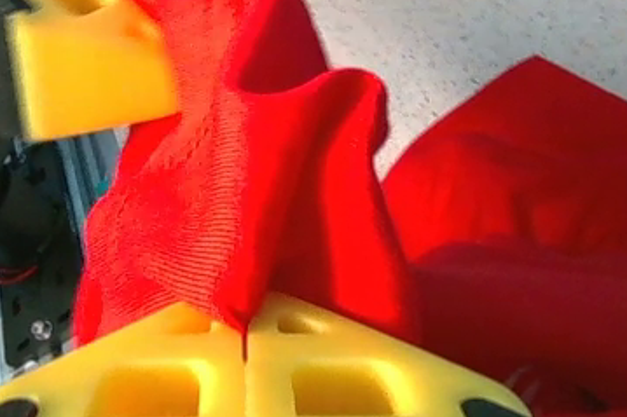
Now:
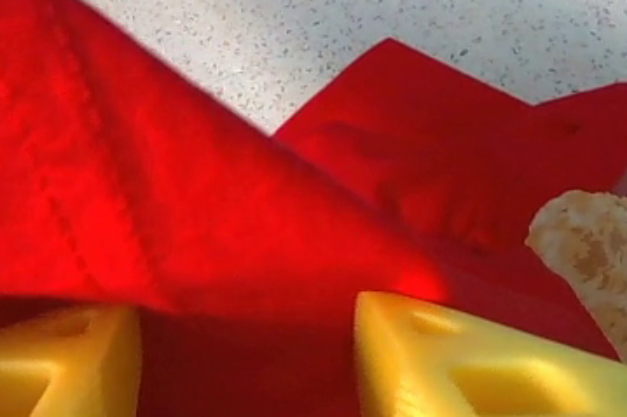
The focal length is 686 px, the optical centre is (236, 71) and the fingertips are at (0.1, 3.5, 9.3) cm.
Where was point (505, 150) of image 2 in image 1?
out of view
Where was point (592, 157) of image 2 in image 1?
out of view
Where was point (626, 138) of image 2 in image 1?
out of view
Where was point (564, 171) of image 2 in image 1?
out of view
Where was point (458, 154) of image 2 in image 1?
[594, 169]
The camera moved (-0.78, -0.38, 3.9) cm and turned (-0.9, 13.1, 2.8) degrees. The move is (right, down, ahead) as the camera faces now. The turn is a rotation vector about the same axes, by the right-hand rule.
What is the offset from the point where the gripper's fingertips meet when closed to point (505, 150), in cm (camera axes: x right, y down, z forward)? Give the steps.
Match in image 1: out of view, so can't triangulate
Depth ≈ 30.4 cm
Right of the camera = (x − centre x) × depth / focal length = (505 − 236) × 30.4 / 686 = 11.9 cm
Down from the camera = (y − centre y) × depth / focal length = (150 − 71) × 30.4 / 686 = 3.5 cm
Offset = (right, down, depth) − fingertips = (11.9, 3.5, 30.4) − (0.1, 3.5, 9.3) = (11.8, 0.0, 21.1) cm
Would the fingertips close on that exact spot? no
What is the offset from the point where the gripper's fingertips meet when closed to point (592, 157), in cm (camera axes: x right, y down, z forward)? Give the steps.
Match in image 1: out of view, so can't triangulate
Depth ≈ 27.8 cm
Right of the camera ≈ 14.6 cm
Down from the camera ≈ 3.5 cm
Offset = (right, down, depth) − fingertips = (14.6, 3.5, 27.8) − (0.1, 3.5, 9.3) = (14.5, 0.0, 18.5) cm
Would the fingertips close on that exact spot? no
